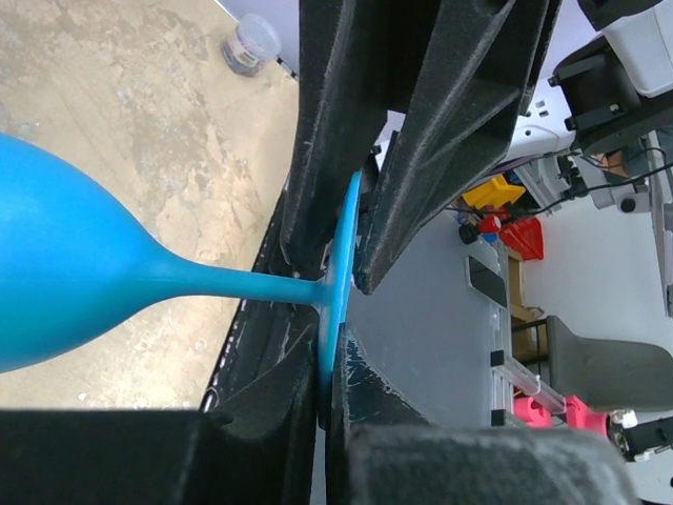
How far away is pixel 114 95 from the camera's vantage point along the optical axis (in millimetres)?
470

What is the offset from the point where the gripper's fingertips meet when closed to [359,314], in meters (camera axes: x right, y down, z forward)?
(0.032, 0.057, 0.464)

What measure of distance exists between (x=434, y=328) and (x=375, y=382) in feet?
2.161

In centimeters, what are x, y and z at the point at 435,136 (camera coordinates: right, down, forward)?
(2.6, -3.0, 11.8)

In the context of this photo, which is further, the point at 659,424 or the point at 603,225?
the point at 603,225

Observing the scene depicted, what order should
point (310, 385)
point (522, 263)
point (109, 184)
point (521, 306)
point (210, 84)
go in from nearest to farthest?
point (310, 385) → point (109, 184) → point (210, 84) → point (521, 306) → point (522, 263)

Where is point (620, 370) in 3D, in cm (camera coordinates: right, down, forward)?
(139.5, 57.9, 212.9)

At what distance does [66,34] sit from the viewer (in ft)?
1.492

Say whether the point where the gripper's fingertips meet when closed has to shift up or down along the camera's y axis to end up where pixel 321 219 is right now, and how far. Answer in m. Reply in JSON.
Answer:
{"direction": "up", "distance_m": 0.037}

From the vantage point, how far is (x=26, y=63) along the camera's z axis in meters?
0.418

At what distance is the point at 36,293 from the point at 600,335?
2.770 meters

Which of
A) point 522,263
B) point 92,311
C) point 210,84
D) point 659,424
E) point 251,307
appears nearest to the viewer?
point 92,311

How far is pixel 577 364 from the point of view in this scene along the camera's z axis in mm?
2210

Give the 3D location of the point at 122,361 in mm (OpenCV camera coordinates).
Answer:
(-182, 93, 390)

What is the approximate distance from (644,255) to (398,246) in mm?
2872

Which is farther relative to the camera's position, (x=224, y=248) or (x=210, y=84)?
(x=210, y=84)

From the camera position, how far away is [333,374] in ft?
0.344

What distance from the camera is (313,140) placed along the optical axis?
12.5 centimetres

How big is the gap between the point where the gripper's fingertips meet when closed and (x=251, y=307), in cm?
36.3

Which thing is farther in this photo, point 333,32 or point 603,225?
point 603,225

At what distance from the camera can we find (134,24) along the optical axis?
51.6 centimetres

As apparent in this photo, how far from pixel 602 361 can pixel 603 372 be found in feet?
0.237

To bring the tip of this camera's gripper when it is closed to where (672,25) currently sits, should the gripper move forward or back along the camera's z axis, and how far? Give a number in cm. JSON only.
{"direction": "forward", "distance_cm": 14.1}

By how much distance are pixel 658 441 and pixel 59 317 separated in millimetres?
1073

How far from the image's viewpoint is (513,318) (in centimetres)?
252.0

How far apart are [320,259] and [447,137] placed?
5.6 cm

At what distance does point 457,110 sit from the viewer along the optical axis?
0.133m
